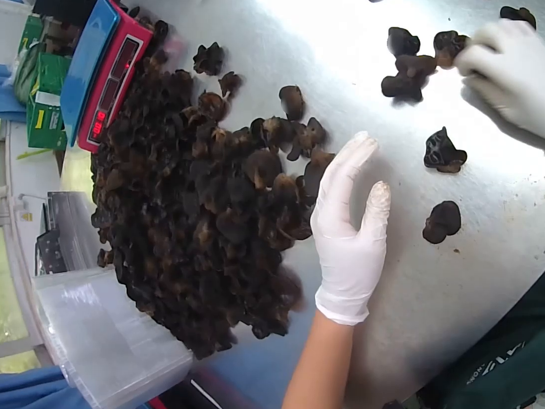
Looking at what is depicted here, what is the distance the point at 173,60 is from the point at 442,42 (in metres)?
0.453

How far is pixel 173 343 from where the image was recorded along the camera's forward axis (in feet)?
1.665

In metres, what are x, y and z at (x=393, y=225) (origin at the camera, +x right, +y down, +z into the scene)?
(0.124, 0.023, 0.298)

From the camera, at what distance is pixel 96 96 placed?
0.546 m

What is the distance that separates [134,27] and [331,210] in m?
0.541

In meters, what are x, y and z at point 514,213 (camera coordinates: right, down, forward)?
(0.226, 0.014, 0.224)

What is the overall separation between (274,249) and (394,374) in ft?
0.719

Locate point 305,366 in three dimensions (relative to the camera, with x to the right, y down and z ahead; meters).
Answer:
(0.024, 0.171, 0.290)

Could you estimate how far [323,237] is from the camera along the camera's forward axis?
0.815 feet

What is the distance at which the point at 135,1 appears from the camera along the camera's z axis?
628 millimetres

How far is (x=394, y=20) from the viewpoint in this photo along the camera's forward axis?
27.9 cm

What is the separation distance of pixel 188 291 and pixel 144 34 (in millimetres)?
474

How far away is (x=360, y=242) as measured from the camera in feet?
0.768

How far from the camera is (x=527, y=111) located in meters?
0.171

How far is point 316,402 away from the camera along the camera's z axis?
287mm

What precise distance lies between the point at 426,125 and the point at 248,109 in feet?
0.751

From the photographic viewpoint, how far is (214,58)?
41.9 cm

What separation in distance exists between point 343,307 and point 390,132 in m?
0.182
